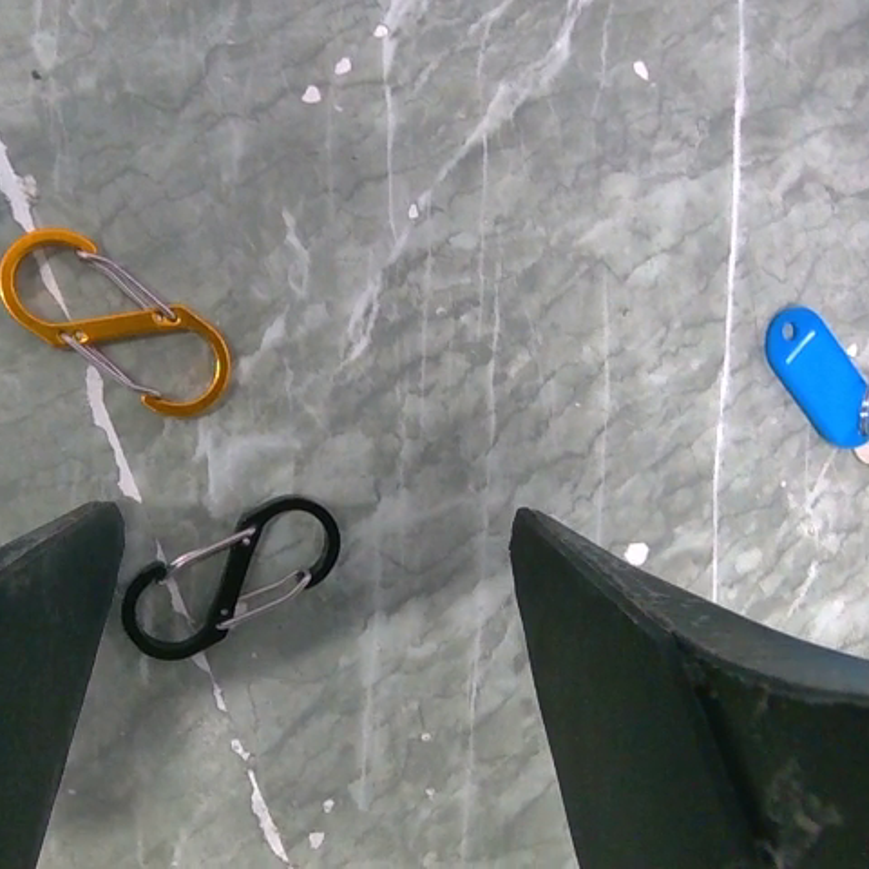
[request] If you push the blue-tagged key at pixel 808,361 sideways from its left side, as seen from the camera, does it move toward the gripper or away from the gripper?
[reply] away from the gripper
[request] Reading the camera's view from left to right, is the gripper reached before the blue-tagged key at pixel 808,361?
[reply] yes
